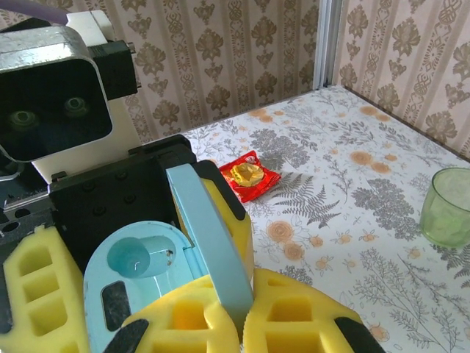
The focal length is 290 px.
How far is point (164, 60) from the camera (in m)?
0.656
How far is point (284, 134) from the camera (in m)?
0.645
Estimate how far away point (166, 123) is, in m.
0.751
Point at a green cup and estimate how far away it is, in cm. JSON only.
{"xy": [448, 206], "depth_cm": 35.4}
